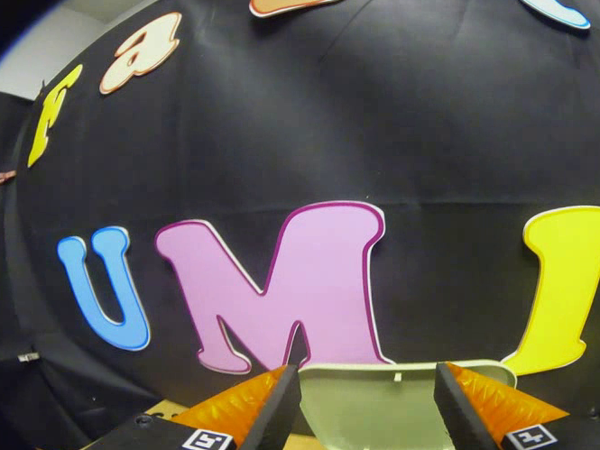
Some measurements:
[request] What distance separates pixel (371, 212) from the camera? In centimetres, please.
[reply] It's about 32.2 cm away.
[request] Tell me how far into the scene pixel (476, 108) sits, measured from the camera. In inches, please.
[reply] About 10.5 in.
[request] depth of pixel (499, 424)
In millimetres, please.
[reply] 59 mm from the camera.
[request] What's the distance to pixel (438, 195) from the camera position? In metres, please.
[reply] Roughly 0.297 m.
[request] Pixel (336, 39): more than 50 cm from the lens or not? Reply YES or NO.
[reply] NO.
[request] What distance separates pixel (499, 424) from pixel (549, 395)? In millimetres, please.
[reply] They're about 514 mm apart.
